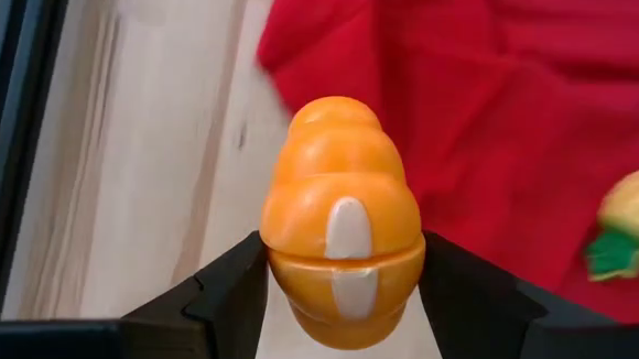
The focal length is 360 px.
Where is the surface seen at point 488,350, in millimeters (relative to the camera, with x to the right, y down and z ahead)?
(34, 34, 70)

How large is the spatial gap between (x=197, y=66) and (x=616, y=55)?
0.274 m

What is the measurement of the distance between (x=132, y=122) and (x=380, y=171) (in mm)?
167

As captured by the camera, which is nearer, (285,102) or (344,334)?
(344,334)

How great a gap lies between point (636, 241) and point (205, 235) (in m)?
0.258

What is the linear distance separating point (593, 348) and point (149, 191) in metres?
0.202

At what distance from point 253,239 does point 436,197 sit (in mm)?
151

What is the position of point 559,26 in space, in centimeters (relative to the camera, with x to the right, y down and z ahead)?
(16.1, -10.3, 24.2)

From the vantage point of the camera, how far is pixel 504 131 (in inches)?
8.95

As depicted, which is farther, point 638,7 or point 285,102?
point 638,7

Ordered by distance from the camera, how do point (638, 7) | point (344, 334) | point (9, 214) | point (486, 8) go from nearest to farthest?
point (344, 334) → point (9, 214) → point (486, 8) → point (638, 7)

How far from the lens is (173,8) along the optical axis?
0.689 ft

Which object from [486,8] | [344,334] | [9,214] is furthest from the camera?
[486,8]

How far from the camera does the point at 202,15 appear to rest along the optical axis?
0.212 m

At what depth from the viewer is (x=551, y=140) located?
0.738 feet

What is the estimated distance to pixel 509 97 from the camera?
22.4 cm

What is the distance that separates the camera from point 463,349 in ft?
0.259

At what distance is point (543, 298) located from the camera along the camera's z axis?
0.215 ft

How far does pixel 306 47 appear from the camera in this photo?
0.203m

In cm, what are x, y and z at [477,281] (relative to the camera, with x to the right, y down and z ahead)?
(3.3, 2.1, 7.4)

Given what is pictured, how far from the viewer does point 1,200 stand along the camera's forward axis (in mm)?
178

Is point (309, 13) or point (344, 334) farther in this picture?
point (309, 13)

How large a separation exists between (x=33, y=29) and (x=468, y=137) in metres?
0.253
